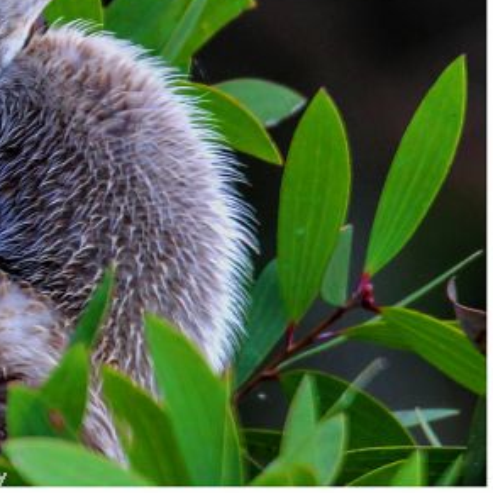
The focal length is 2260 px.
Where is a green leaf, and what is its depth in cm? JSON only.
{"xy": [312, 204], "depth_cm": 68.2}
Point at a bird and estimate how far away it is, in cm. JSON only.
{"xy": [55, 141], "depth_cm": 71.4}
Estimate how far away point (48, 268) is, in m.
0.69
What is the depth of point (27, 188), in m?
0.71
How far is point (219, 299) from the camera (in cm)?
71.1
